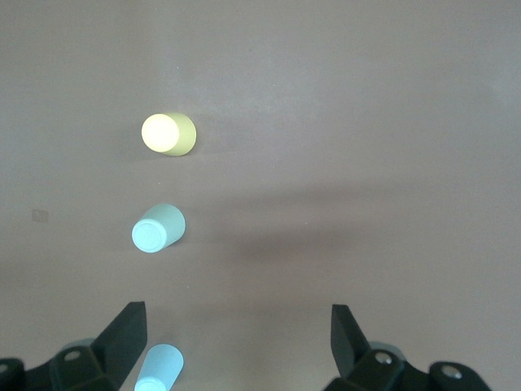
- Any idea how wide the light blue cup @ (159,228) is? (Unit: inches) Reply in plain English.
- For the light blue cup @ (159,228), the width is 2.5 in.
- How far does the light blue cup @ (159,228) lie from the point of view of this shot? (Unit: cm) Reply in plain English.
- From the viewpoint of this photo, the light blue cup @ (159,228) is 49.4 cm away.
